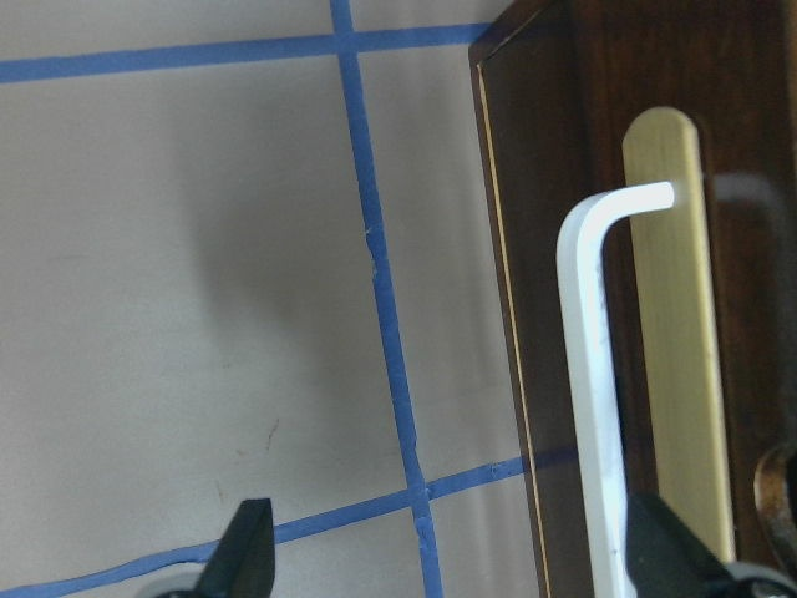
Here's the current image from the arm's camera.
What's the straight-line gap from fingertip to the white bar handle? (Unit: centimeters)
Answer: 8.0 cm.
